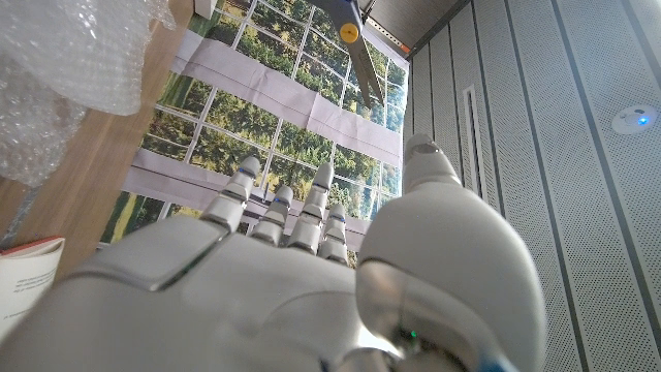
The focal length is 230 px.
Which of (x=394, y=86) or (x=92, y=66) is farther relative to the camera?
(x=394, y=86)

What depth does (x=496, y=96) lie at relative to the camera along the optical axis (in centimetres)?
142.2

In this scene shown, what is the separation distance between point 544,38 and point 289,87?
145.5 centimetres

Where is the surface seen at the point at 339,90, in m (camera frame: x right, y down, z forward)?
(0.017, -0.369, 0.888)

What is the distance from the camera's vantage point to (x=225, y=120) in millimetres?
661

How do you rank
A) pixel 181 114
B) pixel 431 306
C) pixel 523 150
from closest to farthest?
pixel 431 306 → pixel 181 114 → pixel 523 150

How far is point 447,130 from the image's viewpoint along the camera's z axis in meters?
1.690

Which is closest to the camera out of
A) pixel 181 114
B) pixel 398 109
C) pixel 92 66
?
pixel 92 66

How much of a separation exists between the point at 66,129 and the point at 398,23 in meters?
2.344

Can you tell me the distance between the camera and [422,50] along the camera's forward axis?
2122mm

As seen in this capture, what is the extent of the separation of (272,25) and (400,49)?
1797 millimetres

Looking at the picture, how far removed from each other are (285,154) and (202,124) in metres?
0.235

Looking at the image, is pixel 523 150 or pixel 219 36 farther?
pixel 523 150

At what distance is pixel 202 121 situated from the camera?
63.3 cm

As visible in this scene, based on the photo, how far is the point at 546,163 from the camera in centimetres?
112.6

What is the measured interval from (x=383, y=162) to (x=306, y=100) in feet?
1.153

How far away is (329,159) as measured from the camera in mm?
787

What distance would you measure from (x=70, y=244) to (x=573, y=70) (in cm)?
186.2

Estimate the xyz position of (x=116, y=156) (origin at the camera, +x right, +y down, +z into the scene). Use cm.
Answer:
(-43.8, -6.9, 45.9)

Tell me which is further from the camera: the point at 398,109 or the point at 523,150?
the point at 523,150

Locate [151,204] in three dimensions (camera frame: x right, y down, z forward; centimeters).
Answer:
(-43.4, 2.3, 54.3)

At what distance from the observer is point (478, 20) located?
5.451 feet

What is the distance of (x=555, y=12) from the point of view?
4.057ft
